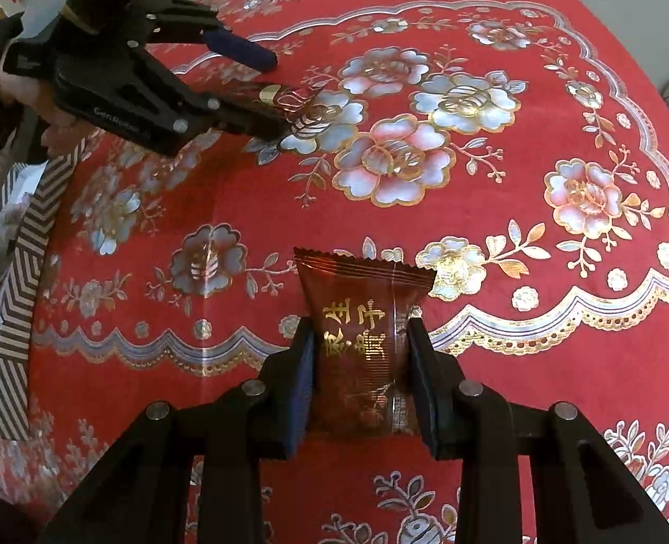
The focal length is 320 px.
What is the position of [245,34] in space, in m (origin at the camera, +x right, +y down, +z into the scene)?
(-0.090, -0.224, 0.241)

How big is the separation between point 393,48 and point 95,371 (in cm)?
30.1

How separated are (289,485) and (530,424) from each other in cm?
10.5

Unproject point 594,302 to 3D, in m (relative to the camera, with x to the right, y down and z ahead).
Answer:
(0.114, 0.016, 0.109)

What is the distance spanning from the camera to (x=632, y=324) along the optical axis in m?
0.099

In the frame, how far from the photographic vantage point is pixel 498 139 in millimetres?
144

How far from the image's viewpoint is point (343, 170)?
6.32 inches

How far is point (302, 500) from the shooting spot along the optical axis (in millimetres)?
117

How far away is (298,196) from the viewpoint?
0.162 meters

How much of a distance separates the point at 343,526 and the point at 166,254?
0.171 metres

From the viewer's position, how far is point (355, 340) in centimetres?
10.5

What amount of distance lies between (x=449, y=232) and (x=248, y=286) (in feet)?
0.321

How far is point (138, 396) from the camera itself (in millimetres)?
152

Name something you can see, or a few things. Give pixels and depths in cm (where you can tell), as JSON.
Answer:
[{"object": "striped gift bag", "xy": [23, 276]}, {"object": "bar", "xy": [280, 99], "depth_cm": 17.5}]

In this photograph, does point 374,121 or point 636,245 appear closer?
point 636,245

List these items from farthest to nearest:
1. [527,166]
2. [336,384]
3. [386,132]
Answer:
[386,132] > [527,166] > [336,384]

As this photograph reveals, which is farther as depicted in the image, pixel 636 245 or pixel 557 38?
pixel 557 38

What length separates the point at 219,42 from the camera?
166 millimetres
